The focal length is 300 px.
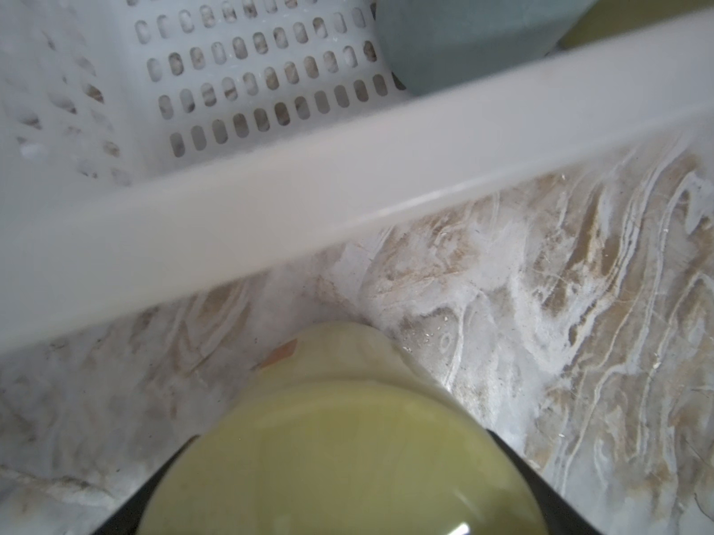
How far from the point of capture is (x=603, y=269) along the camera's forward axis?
15.6 centimetres

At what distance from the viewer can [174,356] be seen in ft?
0.41

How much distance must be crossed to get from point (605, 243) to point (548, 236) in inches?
1.23

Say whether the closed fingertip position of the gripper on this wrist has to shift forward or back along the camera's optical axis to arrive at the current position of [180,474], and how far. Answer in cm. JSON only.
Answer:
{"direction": "back", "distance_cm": 4.4}

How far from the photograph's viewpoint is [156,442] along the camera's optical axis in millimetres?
123

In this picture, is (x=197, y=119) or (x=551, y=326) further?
(x=551, y=326)

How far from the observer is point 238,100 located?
129 mm

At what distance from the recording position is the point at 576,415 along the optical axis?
5.95 inches

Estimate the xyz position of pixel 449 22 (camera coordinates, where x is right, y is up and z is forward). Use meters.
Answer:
(0.030, 0.074, 0.101)

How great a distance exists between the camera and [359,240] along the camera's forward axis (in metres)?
0.14

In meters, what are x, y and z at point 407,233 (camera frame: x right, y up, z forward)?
(0.023, 0.014, 0.142)

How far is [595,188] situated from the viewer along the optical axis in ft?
0.51

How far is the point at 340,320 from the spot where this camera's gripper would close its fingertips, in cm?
5.1

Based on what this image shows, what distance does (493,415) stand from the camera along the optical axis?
0.475 ft

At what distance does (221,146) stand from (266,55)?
0.04m

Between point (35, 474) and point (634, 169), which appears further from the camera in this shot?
point (634, 169)

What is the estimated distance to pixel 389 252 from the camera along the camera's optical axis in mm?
140

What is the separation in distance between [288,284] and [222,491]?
92 millimetres

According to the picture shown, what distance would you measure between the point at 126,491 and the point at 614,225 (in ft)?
0.83

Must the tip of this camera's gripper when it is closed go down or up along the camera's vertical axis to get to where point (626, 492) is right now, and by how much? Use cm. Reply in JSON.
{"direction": "down", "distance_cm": 5.3}

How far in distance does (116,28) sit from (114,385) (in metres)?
0.14

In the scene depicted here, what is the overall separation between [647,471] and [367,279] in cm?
17.0

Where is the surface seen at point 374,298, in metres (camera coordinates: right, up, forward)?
(0.008, -0.014, 0.139)

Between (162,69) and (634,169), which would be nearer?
(162,69)

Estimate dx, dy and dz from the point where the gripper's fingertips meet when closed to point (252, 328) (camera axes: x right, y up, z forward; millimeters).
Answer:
(-42, 28, 37)
